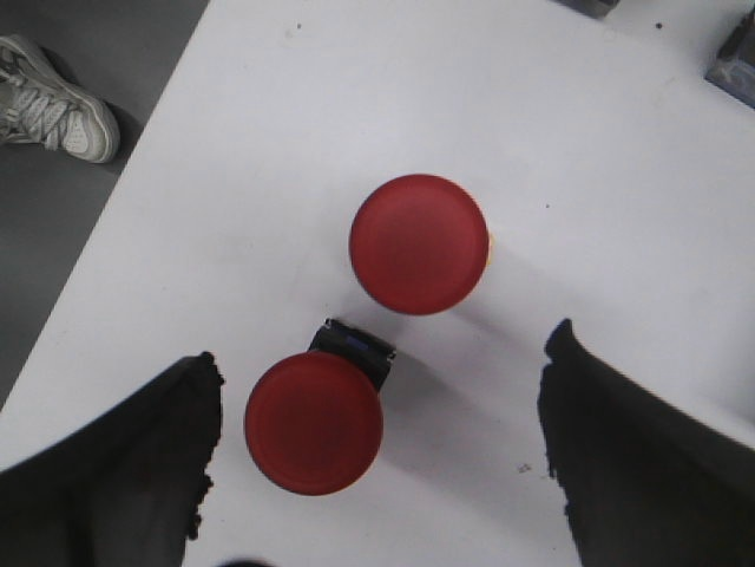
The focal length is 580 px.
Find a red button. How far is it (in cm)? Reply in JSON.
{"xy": [313, 424], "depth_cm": 15.7}
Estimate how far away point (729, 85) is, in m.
0.217
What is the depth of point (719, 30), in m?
0.224
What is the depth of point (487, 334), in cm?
22.9
